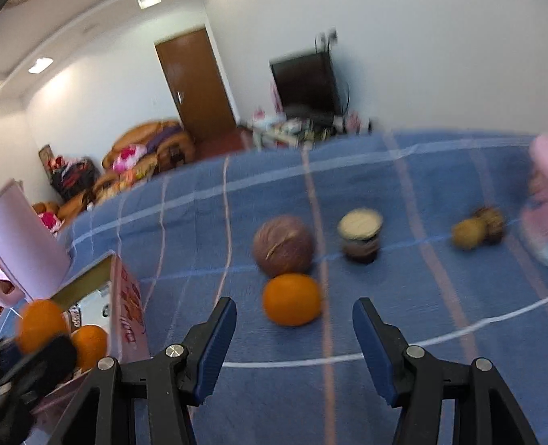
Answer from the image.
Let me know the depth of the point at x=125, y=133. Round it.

~328 cm

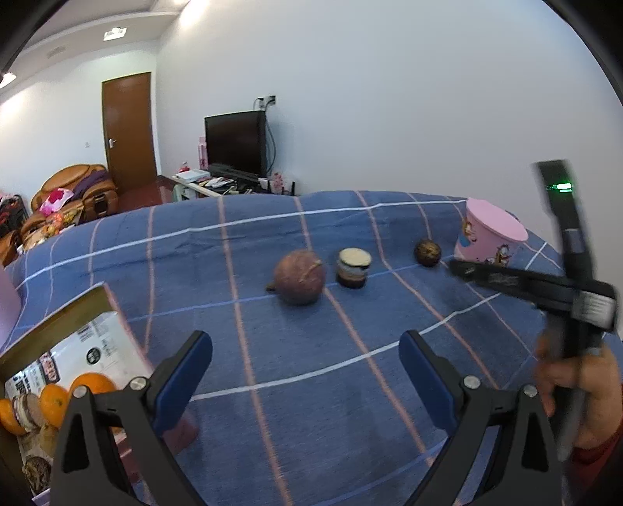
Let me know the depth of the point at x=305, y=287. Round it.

~20 cm

